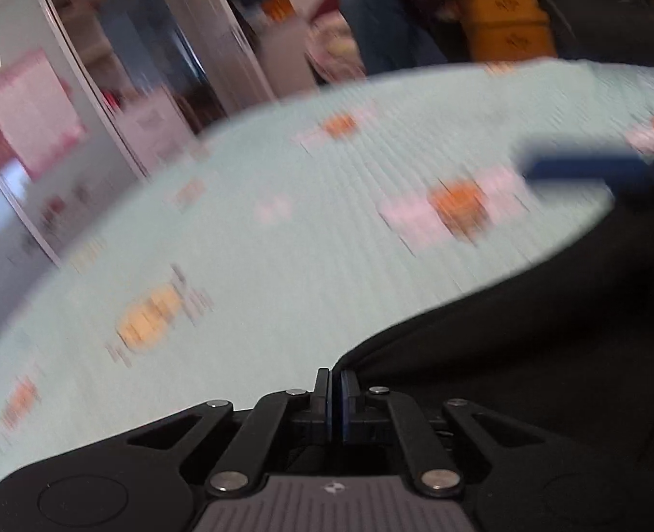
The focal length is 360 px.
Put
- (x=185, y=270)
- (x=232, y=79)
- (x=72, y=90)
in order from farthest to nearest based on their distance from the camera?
(x=232, y=79)
(x=72, y=90)
(x=185, y=270)

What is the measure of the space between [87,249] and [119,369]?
0.651 metres

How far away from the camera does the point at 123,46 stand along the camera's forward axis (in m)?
2.320

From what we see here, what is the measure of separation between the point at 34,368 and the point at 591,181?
2.308ft

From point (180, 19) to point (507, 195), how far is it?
3063 mm

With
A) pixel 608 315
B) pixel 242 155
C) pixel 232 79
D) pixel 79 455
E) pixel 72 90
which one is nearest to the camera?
pixel 79 455

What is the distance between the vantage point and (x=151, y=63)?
100.29 inches

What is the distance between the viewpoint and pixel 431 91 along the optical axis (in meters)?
0.622

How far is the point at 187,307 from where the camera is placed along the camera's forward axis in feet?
1.197

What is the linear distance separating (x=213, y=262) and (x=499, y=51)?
128.9 cm

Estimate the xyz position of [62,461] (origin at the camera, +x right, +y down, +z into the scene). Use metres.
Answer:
(-0.058, 0.041, 0.054)

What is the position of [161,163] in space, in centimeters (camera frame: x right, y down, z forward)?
(-96.6, -61.2, 189.5)

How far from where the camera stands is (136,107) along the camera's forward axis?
171.6 centimetres

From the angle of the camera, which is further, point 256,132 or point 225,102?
point 225,102

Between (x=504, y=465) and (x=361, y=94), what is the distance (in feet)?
2.766

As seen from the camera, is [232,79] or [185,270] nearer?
[185,270]

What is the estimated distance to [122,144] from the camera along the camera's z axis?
1711 mm

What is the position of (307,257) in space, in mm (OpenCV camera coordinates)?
(-18, -8, 344)

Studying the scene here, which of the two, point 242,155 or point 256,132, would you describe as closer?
point 242,155

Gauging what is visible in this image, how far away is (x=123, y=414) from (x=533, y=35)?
148.6 centimetres

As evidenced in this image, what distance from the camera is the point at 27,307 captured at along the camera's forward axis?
0.757 meters

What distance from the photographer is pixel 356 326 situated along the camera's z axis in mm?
251

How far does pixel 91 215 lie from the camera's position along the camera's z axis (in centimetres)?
165.8
